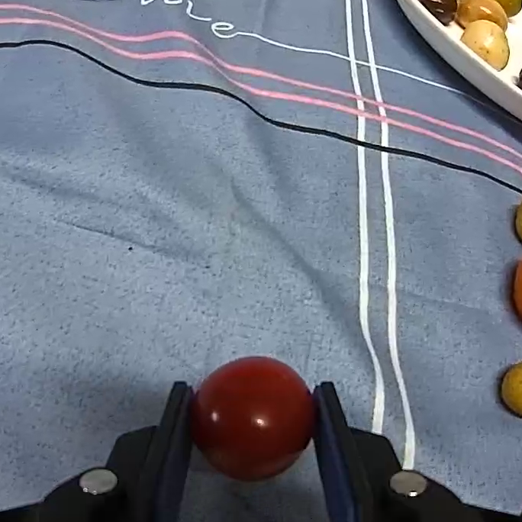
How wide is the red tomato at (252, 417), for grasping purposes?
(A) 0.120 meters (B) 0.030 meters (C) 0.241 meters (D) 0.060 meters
B
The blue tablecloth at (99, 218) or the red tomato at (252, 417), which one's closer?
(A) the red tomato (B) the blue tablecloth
A
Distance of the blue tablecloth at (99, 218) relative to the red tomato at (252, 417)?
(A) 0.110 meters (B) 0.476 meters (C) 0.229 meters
A
